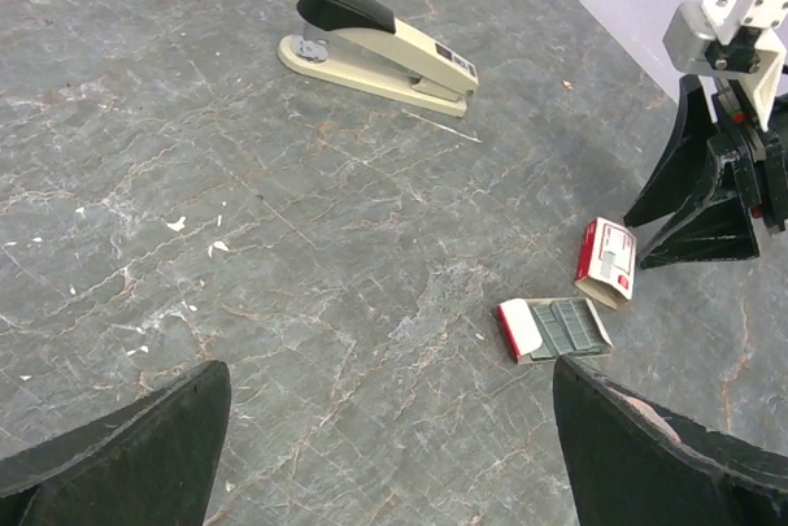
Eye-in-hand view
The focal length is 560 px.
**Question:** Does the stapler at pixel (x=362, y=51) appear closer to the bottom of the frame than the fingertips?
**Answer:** Nope

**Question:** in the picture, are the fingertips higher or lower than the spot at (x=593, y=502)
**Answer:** Higher

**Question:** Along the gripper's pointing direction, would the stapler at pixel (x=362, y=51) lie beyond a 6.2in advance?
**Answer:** Yep

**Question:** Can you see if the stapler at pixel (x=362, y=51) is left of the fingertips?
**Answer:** Yep

